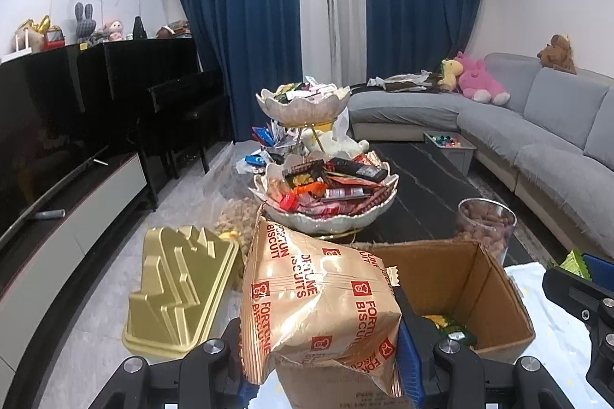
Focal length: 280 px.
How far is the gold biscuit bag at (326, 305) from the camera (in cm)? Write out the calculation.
Real size: about 5.3 cm
Edge pixels: (242, 298), (400, 312)
Apparent size = sqrt((400 - 242)^2 + (312 - 298)^2) = 159 px
Distance = focal length * real size / apparent size = 280 * 5.3 / 159 = 9.3 cm
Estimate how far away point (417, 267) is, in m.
0.329
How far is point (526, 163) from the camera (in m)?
1.048
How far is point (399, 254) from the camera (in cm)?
31.8
